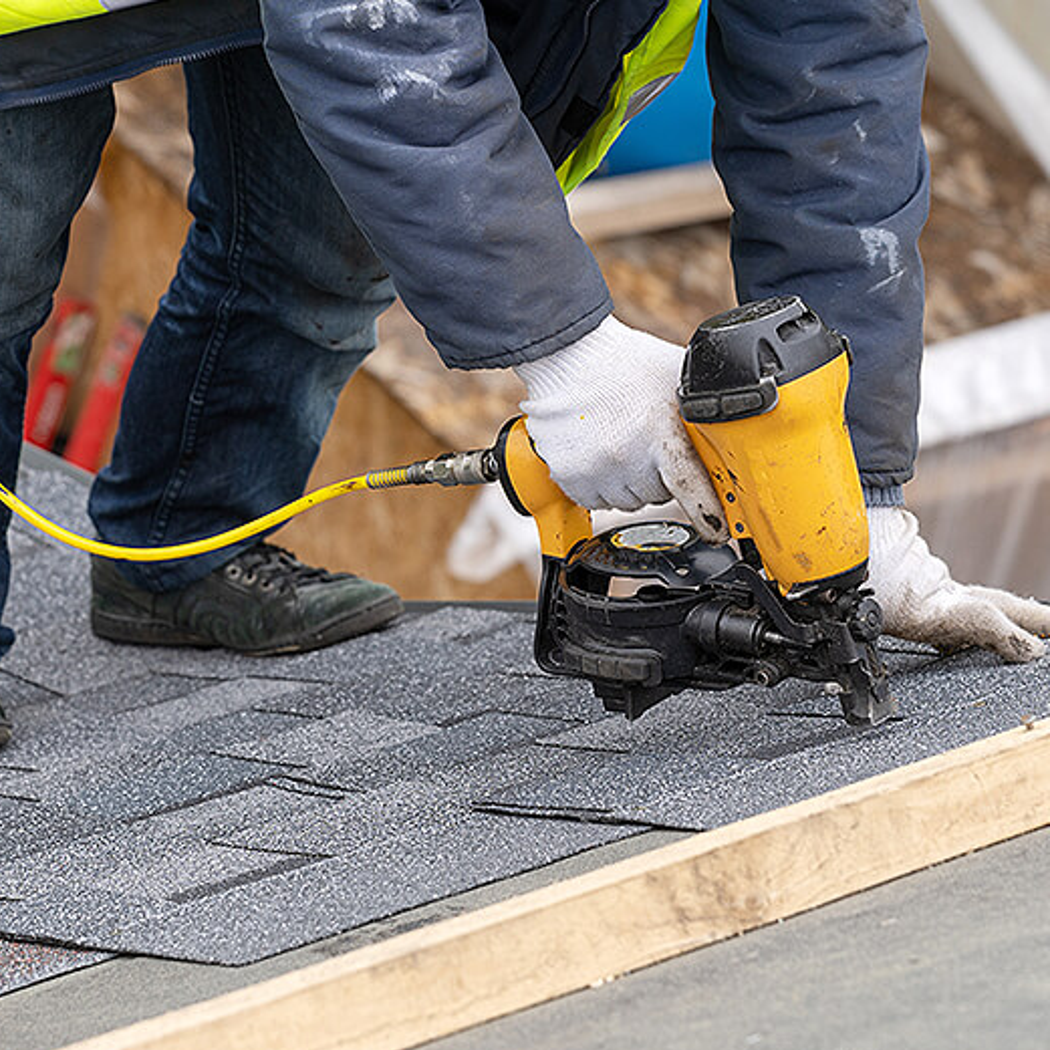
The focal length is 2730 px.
Question: teleop here, will the dark sneaker near <244, 607> fit between the pads at 0.1 ft open?
Answer: No.

Question: Bigger in real life: the dark sneaker near <244, 607> or the hose connector near <442, 472>? Reply in plain English.
Answer: In real life, the dark sneaker.

Question: closer one? the dark sneaker near <244, 607> / the yellow pneumatic nail gun near <694, 583>
Reply in plain English.
Answer: the yellow pneumatic nail gun

Question: Check whether the width of the white glove near <619, 426> is under 0.7 ft.
Answer: Yes.

